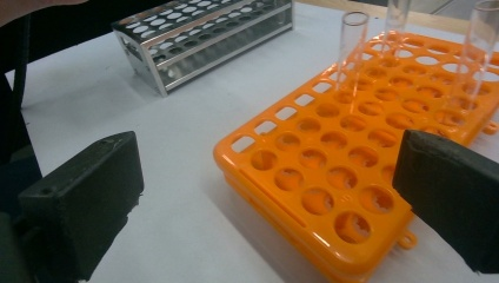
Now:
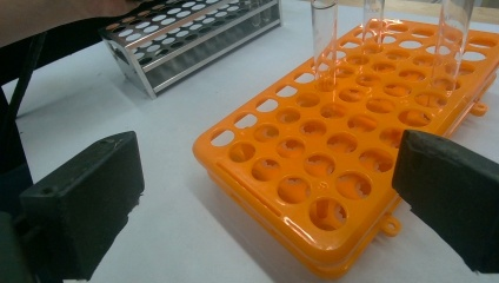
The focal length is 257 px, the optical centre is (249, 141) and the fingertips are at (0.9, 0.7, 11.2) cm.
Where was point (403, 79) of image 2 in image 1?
[420, 95]
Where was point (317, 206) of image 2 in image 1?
[338, 218]
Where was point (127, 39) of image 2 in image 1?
[142, 36]
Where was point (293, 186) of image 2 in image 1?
[316, 197]
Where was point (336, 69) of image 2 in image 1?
[356, 81]
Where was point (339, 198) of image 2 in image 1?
[363, 212]
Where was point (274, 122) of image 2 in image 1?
[295, 130]
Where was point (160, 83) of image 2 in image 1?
[172, 81]
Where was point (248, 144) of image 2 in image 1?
[270, 152]
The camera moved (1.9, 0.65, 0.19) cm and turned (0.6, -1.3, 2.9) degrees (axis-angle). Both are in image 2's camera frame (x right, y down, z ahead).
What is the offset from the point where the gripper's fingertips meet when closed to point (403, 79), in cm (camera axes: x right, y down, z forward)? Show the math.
In image 1: (420, 95)
Lens distortion: small
Corrected for the turn = (420, 95) rotated by (-0.6, 1.3, -2.9) degrees = (426, 88)
Parallax in x = 426 − 403 = 23 px
Pixels from centre = 426 − 249 = 177 px
Depth = (focal length × move right − pixels from centre × move ahead) ÷ parallax = (257 × 1.9 − 177 × 0.19) ÷ 23 = (488.3 − 33.63) ÷ 23 = 454.67 ÷ 23 = 19.8 cm
Right of the camera = (x − centre x) × depth ÷ focal length = (403 − 249) × 19.8 ÷ 257 = 11.9 cm
Down from the camera = (y − centre y) × depth ÷ focal length = (79 − 141) × 19.8 ÷ 257 = -4.8 cm
From the fingertips = (right, down, depth) − fingertips = (11.9, -4.8, 19.8) − (0.9, 0.7, 11.2) = (11.0, -5.5, 8.6) cm
Is that point where the fingertips would close? no
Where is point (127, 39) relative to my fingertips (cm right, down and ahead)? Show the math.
In image 1: (142, 36)
Lens distortion: small
Corrected for the turn = (142, 36) rotated by (-0.6, 1.3, -2.9) degrees = (144, 45)
Parallax in x = 144 − 127 = 17 px
Pixels from centre = 144 − 249 = -105 px
Depth = (focal length × move right − pixels from centre × move ahead) ÷ parallax = (257 × 1.9 − (-105) × 0.19) ÷ 17 = (488.3 − (-19.95)) ÷ 17 = 508.25 ÷ 17 = 29.9 cm
Right of the camera = (x − centre x) × depth ÷ focal length = (127 − 249) × 29.9 ÷ 257 = -14.2 cm
Down from the camera = (y − centre y) × depth ÷ focal length = (39 − 141) × 29.9 ÷ 257 = -11.9 cm
From the fingertips = (right, down, depth) − fingertips = (-14.2, -11.9, 29.9) − (0.9, 0.7, 11.2) = (-15.1, -12.6, 18.7) cm
Is that point where the fingertips would close? no
